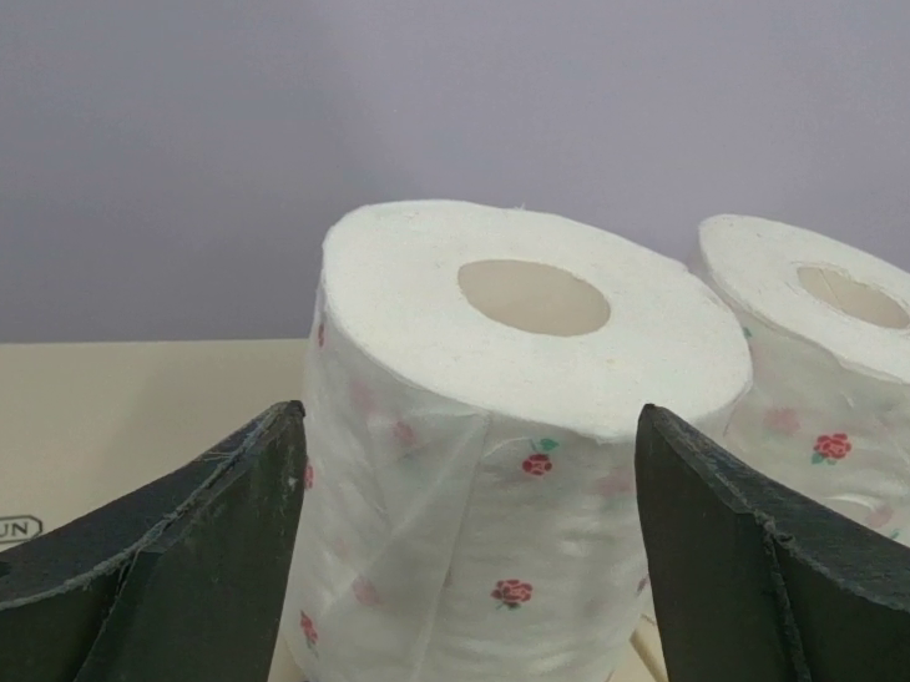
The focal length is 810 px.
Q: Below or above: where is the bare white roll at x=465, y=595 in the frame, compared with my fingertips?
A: Below
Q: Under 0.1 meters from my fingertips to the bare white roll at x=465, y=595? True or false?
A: True
